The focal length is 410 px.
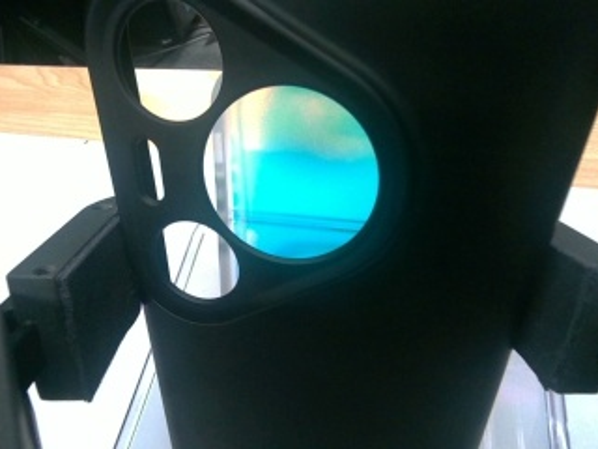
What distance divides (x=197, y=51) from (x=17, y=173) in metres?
1.410

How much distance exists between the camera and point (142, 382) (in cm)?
17.8

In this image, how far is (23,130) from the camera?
32.1cm

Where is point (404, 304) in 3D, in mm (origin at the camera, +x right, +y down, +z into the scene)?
(20, 15, 80)

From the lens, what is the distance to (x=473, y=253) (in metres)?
0.075

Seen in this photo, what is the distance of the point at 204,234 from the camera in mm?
217

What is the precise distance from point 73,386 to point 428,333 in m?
0.068

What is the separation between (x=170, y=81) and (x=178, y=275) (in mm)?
197

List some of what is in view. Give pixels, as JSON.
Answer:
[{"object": "black phone case", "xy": [402, 281]}]

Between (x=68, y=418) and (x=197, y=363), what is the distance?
0.128 m

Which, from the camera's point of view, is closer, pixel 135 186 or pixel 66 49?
pixel 135 186

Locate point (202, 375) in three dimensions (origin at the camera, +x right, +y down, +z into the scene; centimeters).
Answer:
(-2.2, 3.4, 9.1)

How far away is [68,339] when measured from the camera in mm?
68

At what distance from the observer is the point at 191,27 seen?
1570 millimetres

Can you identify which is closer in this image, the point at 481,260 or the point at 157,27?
the point at 481,260

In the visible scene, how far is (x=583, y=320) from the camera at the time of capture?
0.242 feet

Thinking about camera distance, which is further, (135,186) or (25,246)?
(25,246)

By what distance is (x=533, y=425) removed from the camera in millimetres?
150
